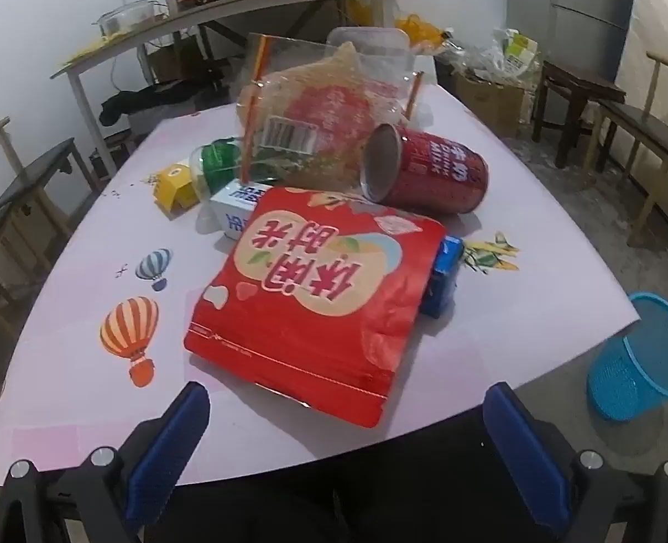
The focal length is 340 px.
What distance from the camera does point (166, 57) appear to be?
4.498 ft

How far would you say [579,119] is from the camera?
1.049m

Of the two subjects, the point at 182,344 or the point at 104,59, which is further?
the point at 104,59

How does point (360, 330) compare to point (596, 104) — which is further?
point (596, 104)

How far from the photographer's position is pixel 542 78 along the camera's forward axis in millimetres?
1172

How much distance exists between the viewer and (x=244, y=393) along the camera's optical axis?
0.194 meters

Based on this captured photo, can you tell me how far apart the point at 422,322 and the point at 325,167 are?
151 millimetres

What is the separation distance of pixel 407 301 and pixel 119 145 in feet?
6.055

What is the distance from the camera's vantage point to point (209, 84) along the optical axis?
1179mm

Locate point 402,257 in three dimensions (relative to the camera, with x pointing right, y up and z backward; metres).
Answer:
(0.037, 0.008, -0.180)

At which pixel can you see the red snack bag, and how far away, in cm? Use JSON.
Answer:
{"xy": [315, 304], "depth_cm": 17.6}

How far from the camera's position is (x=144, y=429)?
75 millimetres

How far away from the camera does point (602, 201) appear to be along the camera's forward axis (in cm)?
104.2

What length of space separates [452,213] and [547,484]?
24.0cm

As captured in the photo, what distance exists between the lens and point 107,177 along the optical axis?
1.527 meters

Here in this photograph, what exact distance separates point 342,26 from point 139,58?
1026 millimetres

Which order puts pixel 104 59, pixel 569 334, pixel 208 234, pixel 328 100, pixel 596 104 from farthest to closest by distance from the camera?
pixel 596 104, pixel 104 59, pixel 208 234, pixel 328 100, pixel 569 334

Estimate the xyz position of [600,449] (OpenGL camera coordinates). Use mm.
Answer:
(579, -374, -488)
